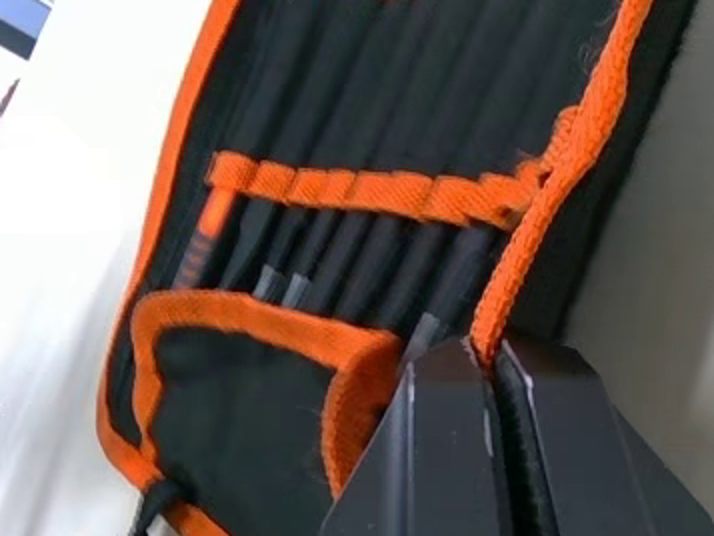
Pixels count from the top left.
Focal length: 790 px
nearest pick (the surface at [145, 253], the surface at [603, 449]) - the surface at [603, 449]
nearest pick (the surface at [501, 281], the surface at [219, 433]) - the surface at [501, 281]
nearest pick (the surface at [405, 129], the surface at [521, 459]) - the surface at [521, 459]
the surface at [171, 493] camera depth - 18.8 cm
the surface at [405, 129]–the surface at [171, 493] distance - 10.2 cm
